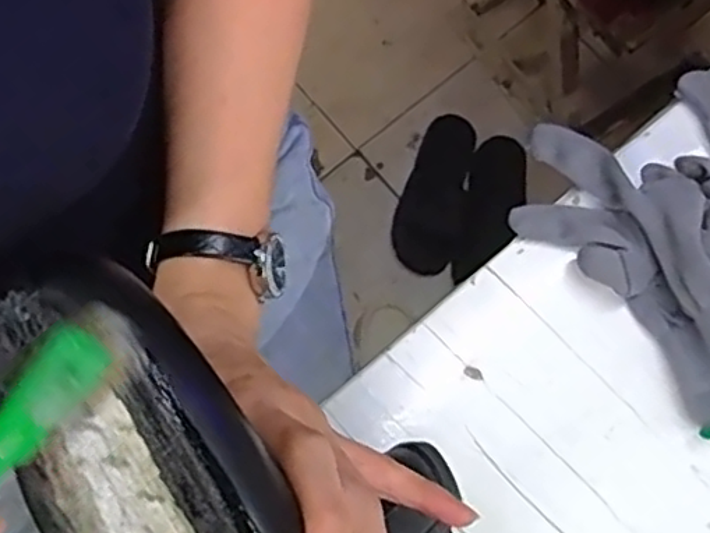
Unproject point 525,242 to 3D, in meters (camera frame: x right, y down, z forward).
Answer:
(0.090, -0.013, 0.425)

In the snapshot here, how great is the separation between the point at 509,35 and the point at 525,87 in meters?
0.09

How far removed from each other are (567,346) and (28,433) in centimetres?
28.3

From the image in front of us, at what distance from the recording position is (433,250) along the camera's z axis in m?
1.23

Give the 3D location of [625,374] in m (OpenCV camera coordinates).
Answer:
(0.139, 0.055, 0.411)

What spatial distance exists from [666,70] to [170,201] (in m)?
1.16

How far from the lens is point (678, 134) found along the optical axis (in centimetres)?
43.6

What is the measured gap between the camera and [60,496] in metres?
0.24

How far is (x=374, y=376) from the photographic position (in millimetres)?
413

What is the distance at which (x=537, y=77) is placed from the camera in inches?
49.93

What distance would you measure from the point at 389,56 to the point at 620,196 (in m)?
0.95

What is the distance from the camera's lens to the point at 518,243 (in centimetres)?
42.5

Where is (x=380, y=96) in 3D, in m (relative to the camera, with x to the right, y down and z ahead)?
(0.040, -0.271, 1.291)

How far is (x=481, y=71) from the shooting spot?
1303mm

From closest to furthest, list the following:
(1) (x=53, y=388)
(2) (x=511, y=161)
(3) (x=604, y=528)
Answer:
(1) (x=53, y=388) → (3) (x=604, y=528) → (2) (x=511, y=161)

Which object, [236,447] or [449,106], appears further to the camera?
[449,106]

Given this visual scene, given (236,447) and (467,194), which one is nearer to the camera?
(236,447)

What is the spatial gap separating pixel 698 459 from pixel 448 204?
2.786 feet

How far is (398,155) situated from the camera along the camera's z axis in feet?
4.19

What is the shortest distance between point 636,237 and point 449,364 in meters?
0.12

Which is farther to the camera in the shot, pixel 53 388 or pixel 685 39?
pixel 685 39

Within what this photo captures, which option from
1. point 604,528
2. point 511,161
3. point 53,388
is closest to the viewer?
point 53,388

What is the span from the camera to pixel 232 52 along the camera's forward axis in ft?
1.13
